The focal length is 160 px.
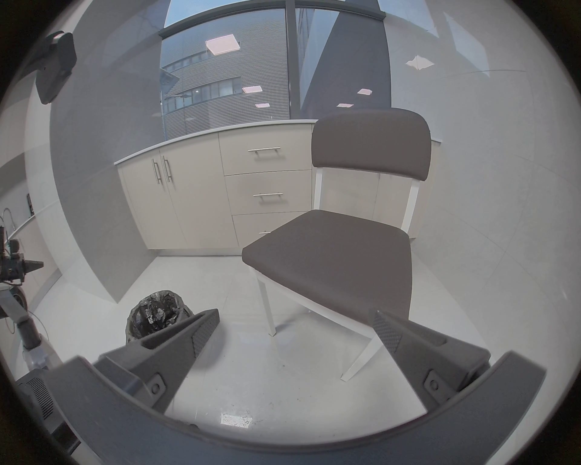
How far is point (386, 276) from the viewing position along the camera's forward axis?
27.2cm

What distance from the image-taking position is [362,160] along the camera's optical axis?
44.1 cm

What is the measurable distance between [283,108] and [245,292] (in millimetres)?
1345

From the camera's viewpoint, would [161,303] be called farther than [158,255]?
No

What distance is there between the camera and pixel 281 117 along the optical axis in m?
1.083

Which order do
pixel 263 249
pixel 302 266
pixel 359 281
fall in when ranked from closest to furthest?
1. pixel 359 281
2. pixel 302 266
3. pixel 263 249

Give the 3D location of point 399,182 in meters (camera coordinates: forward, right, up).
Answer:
(0.767, 0.617, 0.285)

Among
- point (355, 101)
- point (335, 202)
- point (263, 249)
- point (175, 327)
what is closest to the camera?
point (175, 327)

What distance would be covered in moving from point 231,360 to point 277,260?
0.504 metres

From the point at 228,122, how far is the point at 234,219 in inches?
35.07

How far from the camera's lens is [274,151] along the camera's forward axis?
68.9 cm

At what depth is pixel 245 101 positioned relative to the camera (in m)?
1.005

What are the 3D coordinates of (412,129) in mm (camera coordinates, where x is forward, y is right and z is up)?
(322, 341, 290)

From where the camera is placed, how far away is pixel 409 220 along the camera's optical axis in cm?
43.1

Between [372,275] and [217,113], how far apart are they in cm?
152.9

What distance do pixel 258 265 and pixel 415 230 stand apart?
1134 mm

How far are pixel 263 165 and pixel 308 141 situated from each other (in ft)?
0.801

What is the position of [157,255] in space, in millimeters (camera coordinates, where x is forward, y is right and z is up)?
(1038, -1115, -195)

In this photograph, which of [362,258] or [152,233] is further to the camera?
[152,233]

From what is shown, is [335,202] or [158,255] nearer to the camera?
[335,202]

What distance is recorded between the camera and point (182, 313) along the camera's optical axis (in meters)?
0.401

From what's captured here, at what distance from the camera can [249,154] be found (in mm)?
692

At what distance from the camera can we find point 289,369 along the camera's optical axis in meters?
0.457
